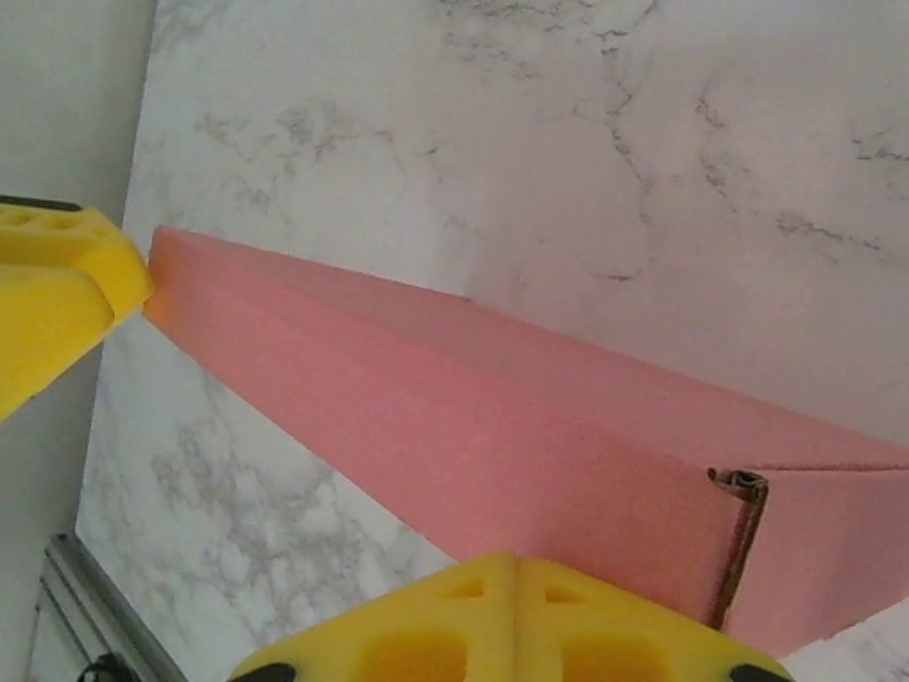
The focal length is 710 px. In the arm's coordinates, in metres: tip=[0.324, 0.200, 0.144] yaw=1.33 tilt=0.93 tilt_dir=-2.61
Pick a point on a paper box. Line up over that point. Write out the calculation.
Paper box: pixel (530, 425)
Where the gripper would land: (858, 522)
Offset right in the image: about 0.003 m
Offset up in the image: about 0.022 m
Image right, in the arm's axes = (cos(yaw), sin(yaw)) = (cos(1.33), sin(1.33)) = (0.238, 0.971)
Image up, in the arm's axes = (-sin(yaw), cos(yaw)) = (-0.971, 0.238)
Move = offset right * image right + offset up * image up = 0.003 * (0.238, 0.971) + 0.022 * (-0.971, 0.238) = (-0.021, 0.008) m
Goal = tip + move = (0.324, 0.200) + (-0.021, 0.008) = (0.303, 0.208) m
Distance to move = sqrt((-0.021)^2 + 0.008^2) = 0.022 m
Lined up before the move (within 0.02 m)? 0.022 >= 0.02, so no
